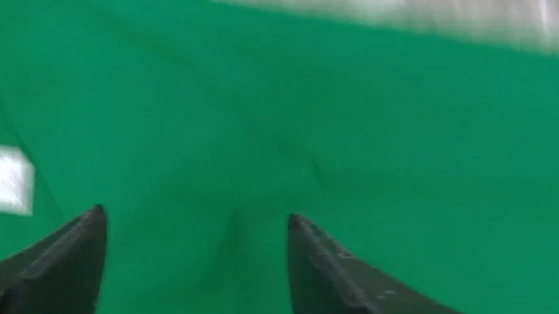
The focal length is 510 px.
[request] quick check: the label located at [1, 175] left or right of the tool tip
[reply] left
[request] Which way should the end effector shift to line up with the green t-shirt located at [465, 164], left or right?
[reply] right
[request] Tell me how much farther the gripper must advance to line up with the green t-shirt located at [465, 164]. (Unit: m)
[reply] about 0.14 m
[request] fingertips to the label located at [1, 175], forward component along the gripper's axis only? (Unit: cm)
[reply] about 11 cm
